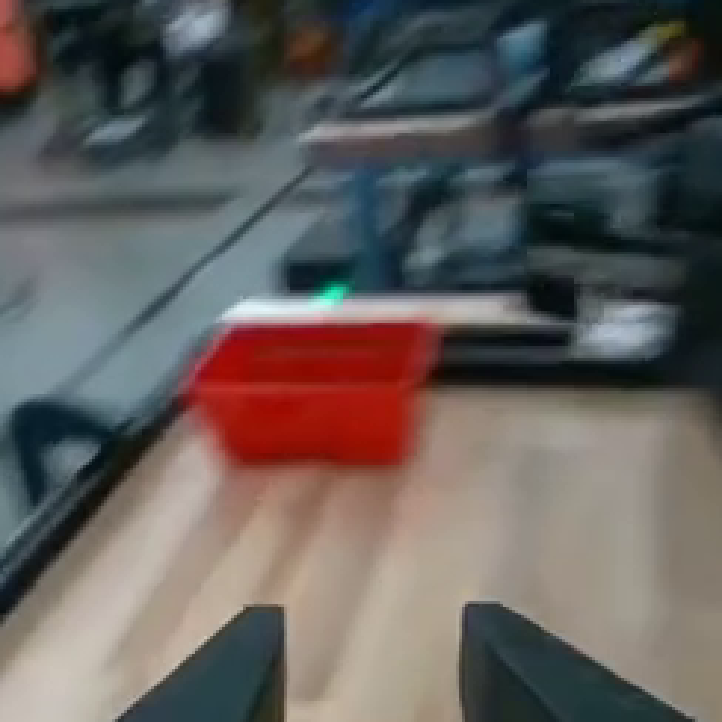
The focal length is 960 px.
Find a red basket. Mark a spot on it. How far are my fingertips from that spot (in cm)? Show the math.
Where the fingertips would meet: pixel (385, 652), depth ≈ 11.0 cm
Red basket: pixel (306, 389), depth ≈ 57.8 cm
Forward = object depth - fingertip depth = 57.8 - 11.0 = 46.8 cm
Right of the fingertips ≈ -0.4 cm
Down from the fingertips ≈ -7.6 cm
Straight-line distance = √(forward² + right² + down²) = √(46.8² + (-0.4)² + (-7.6)²) = 47.4 cm
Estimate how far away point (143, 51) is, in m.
5.268
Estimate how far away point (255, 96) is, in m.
5.400
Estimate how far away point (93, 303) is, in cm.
382.9
